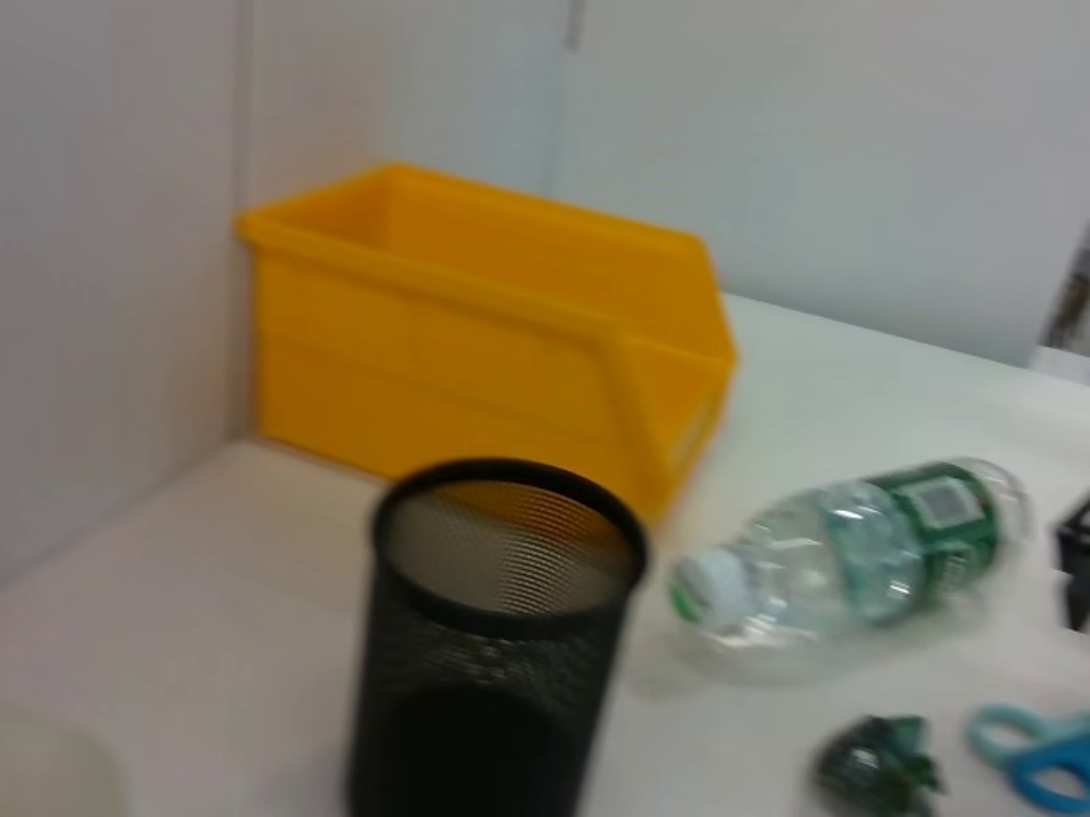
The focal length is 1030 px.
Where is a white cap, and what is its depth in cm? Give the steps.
Position in the image: (709, 582)
Edges: (673, 604), (748, 579)
Apparent span = sqrt((748 - 673)^2 + (604 - 579)^2) = 79 px
Physical span ≈ 3.1 cm
Distance = focal length * physical span / apparent span = 1030 * 3.1 / 79 = 40.4 cm
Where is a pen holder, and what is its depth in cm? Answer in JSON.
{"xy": [508, 562], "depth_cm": 34.0}
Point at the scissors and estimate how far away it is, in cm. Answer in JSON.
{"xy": [1058, 744], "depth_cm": 38.8}
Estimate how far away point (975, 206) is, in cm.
74.7
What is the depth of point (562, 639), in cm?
27.3
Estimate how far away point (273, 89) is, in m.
0.460
